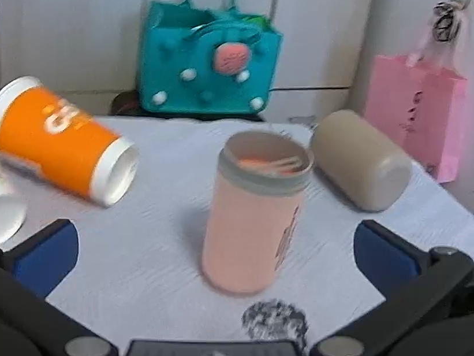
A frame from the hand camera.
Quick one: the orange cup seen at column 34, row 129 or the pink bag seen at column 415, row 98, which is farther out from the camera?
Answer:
pink bag
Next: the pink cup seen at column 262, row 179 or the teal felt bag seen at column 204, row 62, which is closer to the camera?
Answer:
pink cup
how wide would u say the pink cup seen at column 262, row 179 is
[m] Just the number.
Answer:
0.057
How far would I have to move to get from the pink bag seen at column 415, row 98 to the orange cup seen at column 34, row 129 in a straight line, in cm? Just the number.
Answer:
95.5
